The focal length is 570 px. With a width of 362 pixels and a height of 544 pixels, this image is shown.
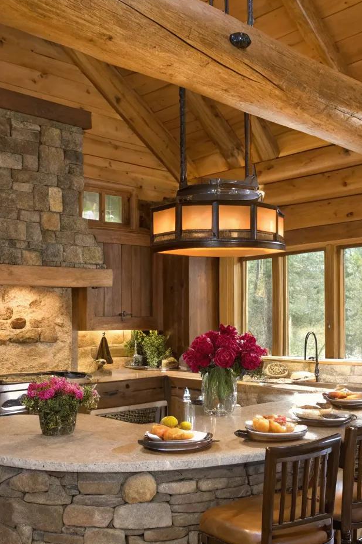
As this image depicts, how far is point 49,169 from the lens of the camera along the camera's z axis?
5.95m

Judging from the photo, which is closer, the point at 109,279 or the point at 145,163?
the point at 109,279

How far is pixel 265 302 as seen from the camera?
705cm

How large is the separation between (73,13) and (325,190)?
162 inches

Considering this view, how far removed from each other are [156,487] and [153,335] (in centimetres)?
472

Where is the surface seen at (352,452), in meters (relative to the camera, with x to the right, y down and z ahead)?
(0.77, 0.81, 2.50)

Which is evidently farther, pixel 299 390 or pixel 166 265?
pixel 166 265

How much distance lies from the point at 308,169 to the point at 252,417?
3659 mm

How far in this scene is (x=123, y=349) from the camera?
7.30 m

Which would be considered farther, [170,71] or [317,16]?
[317,16]

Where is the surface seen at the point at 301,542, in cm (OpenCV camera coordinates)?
(50, 111, 227)

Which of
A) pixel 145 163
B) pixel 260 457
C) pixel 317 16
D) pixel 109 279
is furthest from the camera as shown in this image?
pixel 145 163

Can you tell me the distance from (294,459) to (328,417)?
107 cm

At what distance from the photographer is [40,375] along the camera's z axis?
5535 millimetres

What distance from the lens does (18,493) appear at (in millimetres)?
2590

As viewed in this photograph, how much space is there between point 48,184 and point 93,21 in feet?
10.7

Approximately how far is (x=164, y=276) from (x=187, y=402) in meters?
3.99

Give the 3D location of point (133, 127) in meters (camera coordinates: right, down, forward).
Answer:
(-0.58, -1.76, 7.18)

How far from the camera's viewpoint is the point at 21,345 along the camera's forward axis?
19.1 ft

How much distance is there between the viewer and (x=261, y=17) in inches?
221

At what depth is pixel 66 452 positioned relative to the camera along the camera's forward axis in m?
2.55

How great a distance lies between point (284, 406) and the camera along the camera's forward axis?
374 centimetres

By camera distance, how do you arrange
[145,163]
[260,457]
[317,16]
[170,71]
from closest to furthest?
[260,457], [170,71], [317,16], [145,163]
